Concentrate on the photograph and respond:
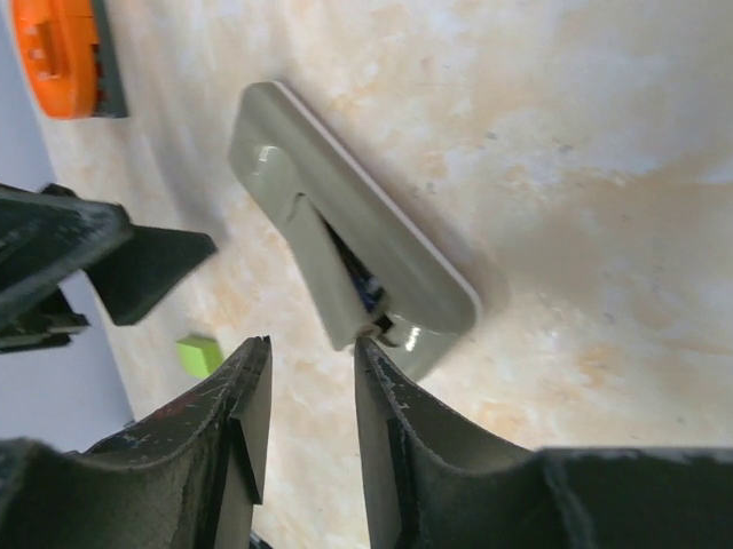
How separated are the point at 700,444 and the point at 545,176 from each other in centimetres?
8.0

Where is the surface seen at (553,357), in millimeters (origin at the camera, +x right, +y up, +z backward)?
(57, -25, -156)

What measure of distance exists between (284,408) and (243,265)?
9.1 cm

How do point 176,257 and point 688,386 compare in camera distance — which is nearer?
point 688,386

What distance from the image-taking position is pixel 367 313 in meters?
0.175

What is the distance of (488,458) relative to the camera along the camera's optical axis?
0.066 meters

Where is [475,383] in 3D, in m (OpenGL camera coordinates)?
(0.039, -0.039, -0.181)

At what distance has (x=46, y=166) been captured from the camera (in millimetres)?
575

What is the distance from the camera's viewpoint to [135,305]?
0.273m

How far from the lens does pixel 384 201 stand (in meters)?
0.174

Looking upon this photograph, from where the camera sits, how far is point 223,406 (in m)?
0.089

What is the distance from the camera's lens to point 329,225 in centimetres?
18.2

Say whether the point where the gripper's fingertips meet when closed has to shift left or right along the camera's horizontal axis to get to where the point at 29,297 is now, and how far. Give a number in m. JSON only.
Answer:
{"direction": "left", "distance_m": 0.116}

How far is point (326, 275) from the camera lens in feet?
0.598

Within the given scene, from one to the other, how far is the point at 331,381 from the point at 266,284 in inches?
2.51

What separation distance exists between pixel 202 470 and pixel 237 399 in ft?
0.093

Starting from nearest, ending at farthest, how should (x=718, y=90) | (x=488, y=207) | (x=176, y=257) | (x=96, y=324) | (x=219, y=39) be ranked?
(x=718, y=90) < (x=488, y=207) < (x=219, y=39) < (x=176, y=257) < (x=96, y=324)

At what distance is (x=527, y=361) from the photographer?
0.163 metres

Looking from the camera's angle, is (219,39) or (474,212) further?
(219,39)

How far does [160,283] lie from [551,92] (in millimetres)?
220

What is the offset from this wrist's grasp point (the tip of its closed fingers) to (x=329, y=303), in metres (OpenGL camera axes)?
(0.003, 0.011, -0.036)

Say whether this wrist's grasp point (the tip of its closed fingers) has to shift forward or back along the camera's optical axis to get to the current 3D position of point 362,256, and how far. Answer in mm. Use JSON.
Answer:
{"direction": "forward", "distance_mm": 23}

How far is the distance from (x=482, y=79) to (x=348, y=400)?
160 mm

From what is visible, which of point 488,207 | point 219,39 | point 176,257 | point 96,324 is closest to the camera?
point 488,207

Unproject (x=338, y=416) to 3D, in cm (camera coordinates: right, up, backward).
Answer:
(-1.5, -7.4, -25.5)

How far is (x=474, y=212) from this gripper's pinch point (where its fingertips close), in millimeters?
67
